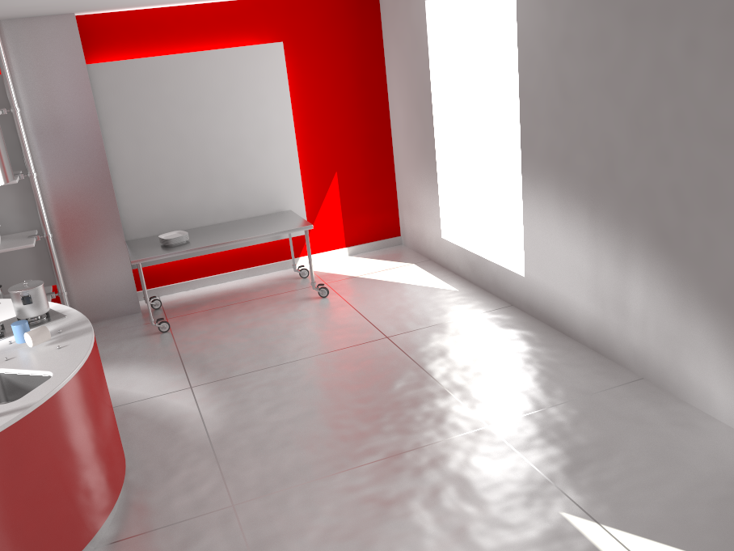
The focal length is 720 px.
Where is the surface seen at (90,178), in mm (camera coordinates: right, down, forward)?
(-2372, -831, 6117)

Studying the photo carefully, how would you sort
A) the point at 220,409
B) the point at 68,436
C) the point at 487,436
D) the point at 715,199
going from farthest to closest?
the point at 220,409 > the point at 487,436 > the point at 715,199 > the point at 68,436

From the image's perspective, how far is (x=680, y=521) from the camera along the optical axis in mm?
3229

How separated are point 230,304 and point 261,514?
319 centimetres

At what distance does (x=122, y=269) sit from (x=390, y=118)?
3040 mm

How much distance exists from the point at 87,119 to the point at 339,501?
4059mm

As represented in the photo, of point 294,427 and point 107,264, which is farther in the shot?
point 107,264

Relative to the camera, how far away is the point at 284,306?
6351 millimetres

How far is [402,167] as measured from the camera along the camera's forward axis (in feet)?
24.1

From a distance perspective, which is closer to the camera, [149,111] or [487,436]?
[487,436]

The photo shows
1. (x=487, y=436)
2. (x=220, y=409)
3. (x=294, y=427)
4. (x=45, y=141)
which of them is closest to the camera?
(x=487, y=436)

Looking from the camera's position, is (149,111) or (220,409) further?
(149,111)

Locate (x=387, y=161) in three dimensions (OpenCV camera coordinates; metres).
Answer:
(0.21, -1.19, 7.48)

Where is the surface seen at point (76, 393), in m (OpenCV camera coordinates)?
(-1.35, 0.55, 3.31)

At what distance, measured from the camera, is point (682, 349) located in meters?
4.11

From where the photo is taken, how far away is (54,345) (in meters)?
3.64

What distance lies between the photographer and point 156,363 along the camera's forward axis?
5454 mm

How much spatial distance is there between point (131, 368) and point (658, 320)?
3.73 metres

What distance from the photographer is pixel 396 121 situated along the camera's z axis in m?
7.23

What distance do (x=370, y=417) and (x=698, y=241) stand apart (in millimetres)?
2096

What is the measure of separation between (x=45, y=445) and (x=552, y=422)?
266cm

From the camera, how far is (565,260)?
5007mm

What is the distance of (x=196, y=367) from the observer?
531 cm
